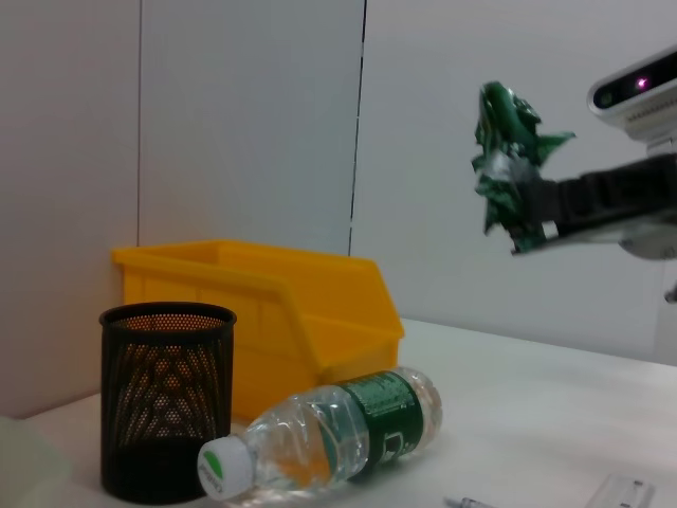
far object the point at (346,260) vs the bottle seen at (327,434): point at (346,260)
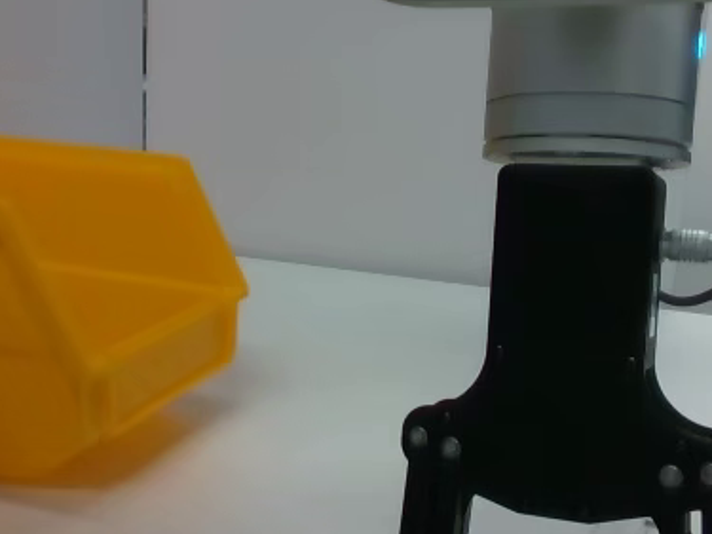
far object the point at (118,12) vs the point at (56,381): point at (118,12)
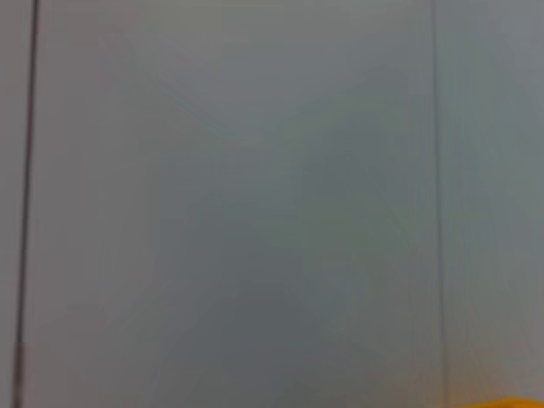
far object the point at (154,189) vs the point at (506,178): point at (506,178)
